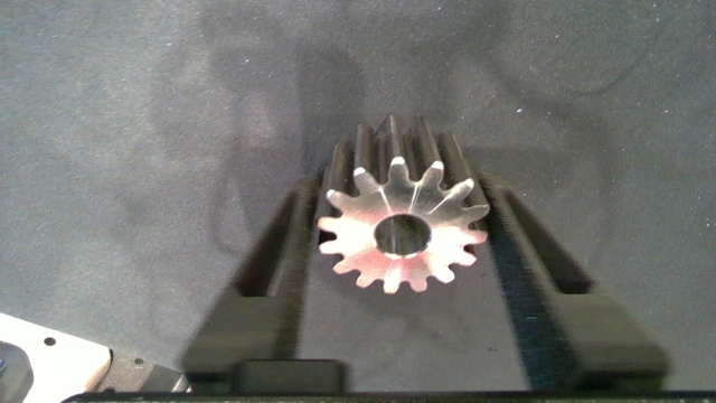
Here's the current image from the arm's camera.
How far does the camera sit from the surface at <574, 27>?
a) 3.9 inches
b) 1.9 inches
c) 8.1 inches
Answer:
a)
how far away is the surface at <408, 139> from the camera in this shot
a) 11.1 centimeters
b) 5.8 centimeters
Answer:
a)
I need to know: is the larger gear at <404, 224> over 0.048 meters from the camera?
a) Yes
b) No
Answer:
a)
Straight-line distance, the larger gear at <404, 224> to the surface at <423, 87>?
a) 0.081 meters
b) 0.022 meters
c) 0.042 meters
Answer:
c)
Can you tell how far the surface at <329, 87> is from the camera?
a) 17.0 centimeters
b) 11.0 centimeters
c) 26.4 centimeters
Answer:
b)
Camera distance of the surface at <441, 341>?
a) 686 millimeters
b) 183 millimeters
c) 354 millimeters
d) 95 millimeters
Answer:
b)
